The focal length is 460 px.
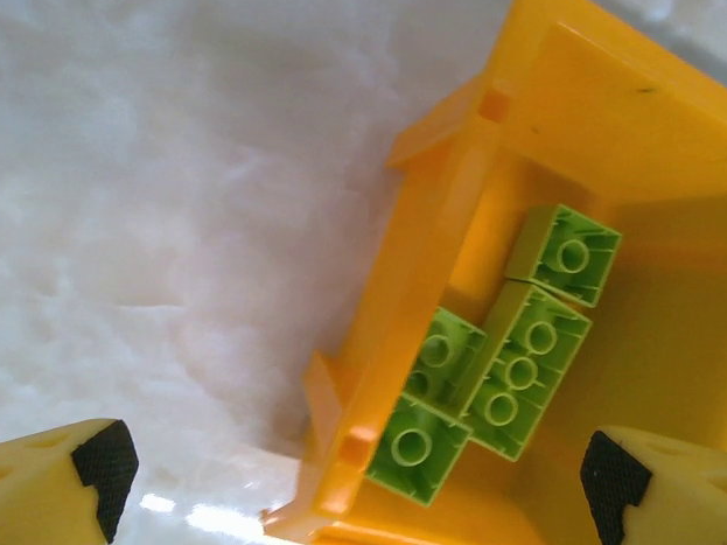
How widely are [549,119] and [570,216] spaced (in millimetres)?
40

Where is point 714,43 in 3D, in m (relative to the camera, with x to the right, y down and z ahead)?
(0.164, -0.107, 0.217)

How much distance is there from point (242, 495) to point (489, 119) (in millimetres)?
166

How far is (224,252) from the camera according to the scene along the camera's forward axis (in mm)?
174

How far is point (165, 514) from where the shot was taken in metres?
0.176

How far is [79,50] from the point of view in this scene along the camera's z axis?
0.521 ft

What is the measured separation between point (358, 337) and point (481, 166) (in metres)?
0.083

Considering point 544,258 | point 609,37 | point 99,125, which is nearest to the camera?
point 609,37

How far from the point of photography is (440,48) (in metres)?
0.188

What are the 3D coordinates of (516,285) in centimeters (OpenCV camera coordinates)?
(6.1, 0.5, 18.6)

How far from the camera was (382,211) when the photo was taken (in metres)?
0.187

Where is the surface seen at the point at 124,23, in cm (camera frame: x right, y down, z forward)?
(-8.5, -8.9, 16.1)

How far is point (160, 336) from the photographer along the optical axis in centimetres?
17.1

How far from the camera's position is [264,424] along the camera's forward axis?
0.598ft

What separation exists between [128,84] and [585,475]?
0.184m

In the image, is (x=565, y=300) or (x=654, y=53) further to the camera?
(x=565, y=300)

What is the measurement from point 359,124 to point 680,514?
0.157 metres

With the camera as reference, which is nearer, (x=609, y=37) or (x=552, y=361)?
(x=609, y=37)

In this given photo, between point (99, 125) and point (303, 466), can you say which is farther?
point (303, 466)

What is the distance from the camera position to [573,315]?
18.2cm

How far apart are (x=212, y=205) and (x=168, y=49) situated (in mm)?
58

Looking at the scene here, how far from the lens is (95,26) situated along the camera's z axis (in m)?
0.159

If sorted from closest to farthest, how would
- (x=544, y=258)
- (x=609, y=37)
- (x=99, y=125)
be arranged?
(x=609, y=37), (x=99, y=125), (x=544, y=258)
